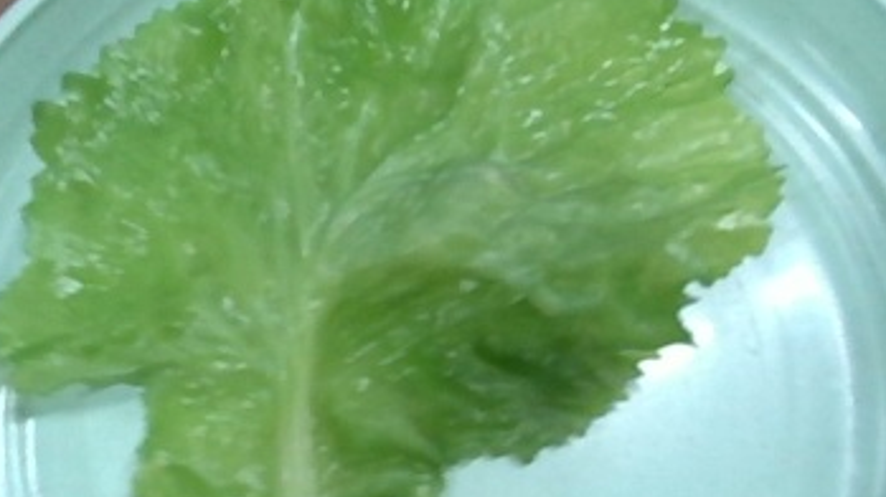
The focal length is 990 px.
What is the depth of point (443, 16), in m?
0.177
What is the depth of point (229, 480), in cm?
15.4
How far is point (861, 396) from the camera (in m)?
0.176
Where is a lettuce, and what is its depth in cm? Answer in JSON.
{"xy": [379, 206], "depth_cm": 16.3}
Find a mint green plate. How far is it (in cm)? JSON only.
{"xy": [841, 485], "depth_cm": 17.2}
